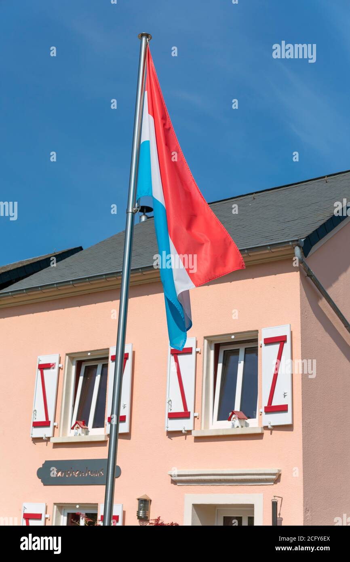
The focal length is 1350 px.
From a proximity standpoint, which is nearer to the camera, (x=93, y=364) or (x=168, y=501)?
(x=168, y=501)

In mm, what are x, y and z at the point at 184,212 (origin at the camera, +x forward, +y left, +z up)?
(13453, -95, 685)

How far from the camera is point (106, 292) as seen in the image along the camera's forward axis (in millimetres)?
22437

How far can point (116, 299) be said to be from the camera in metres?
22.1

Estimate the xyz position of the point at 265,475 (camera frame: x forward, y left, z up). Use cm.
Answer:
(1731, -116, -250)

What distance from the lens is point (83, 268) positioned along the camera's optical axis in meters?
24.9

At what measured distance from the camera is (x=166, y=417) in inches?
772

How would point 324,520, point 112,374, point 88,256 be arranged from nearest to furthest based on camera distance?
point 324,520 < point 112,374 < point 88,256

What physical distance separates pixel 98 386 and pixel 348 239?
472 cm

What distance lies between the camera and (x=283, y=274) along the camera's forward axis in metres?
18.9

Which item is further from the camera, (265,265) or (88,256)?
(88,256)

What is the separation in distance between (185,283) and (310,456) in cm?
530

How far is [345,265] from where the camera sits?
21.2 meters

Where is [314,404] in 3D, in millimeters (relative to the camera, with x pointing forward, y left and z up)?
(17922, -1855, -1650)

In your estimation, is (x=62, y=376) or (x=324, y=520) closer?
(x=324, y=520)

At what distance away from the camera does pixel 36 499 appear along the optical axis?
21375 millimetres

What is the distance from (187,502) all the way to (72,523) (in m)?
3.03

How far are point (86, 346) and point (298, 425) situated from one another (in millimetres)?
5785

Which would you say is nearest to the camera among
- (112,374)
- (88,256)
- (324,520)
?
(324,520)

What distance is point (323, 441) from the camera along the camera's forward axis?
18.0 metres

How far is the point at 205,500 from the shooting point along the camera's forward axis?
18.2 meters

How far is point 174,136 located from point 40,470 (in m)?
9.15
